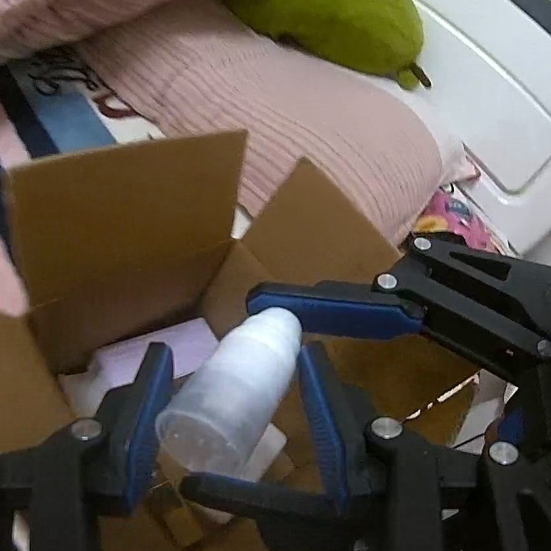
Where along the depth axis is the cardboard box at (122, 246), counting from the camera?
=> 0.190 metres
What's the grasp width for the small white bottle at (213, 424)?
=> 0.023 metres
I need to know which is nearer the camera, the white headboard at (538, 21) or the small white bottle at (213, 424).
=> the small white bottle
